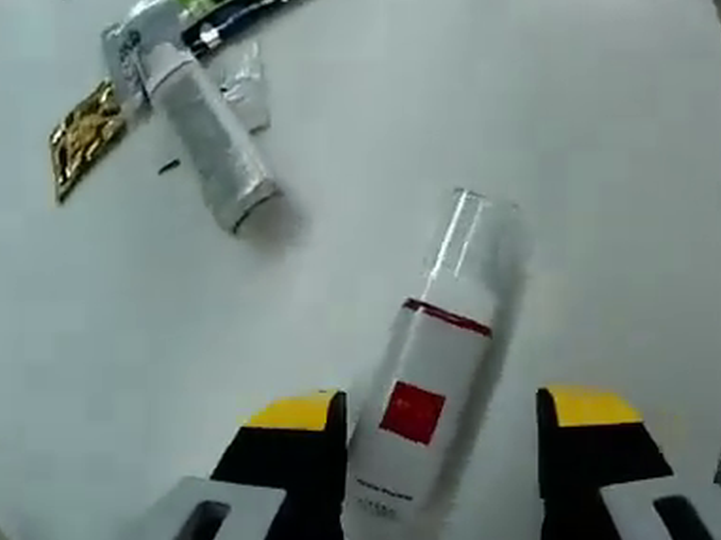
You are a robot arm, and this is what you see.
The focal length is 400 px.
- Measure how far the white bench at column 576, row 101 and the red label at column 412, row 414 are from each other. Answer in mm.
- 150 mm.
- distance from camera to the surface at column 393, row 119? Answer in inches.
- 6.4 in.
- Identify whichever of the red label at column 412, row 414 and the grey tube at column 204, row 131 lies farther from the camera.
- The grey tube.
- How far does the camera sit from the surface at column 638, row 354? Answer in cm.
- 12.4 cm.
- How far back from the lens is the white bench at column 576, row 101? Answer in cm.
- 15.0 cm.
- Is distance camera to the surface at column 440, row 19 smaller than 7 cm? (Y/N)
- N.
